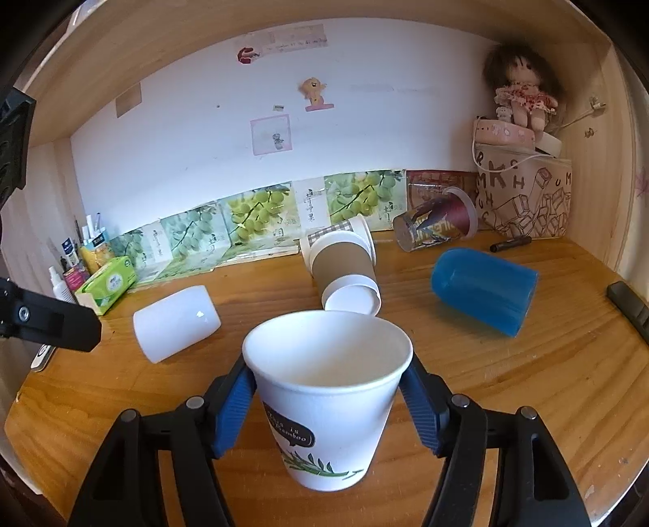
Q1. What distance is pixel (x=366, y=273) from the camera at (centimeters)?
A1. 22.6

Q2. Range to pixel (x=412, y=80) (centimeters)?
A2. 33.2

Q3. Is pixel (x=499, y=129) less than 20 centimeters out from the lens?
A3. no

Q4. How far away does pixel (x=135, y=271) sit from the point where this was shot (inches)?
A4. 19.3

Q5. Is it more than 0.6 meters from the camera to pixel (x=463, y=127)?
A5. no

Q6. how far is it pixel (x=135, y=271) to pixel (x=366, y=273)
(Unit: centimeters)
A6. 58.0

